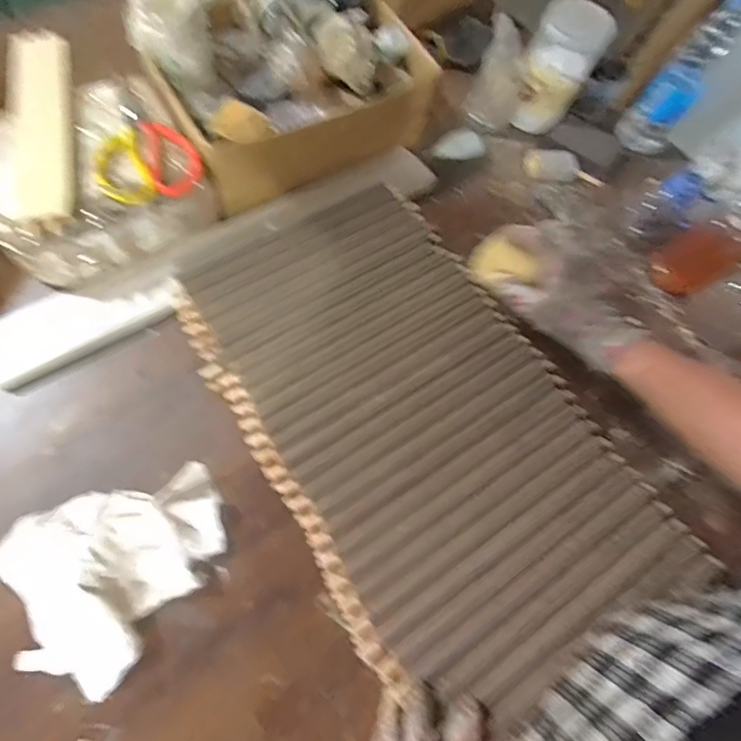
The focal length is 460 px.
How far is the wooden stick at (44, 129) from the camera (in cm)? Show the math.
Opposite edges: (36, 30), (44, 228)
Real size ~ 22.0 cm
Size in pixels = sqrt((44 - 36)**2 + (228 - 30)**2) = 198 px
Depth = focal length * real size / size in pixels = 460 * 22.0 / 198 = 51.1 cm
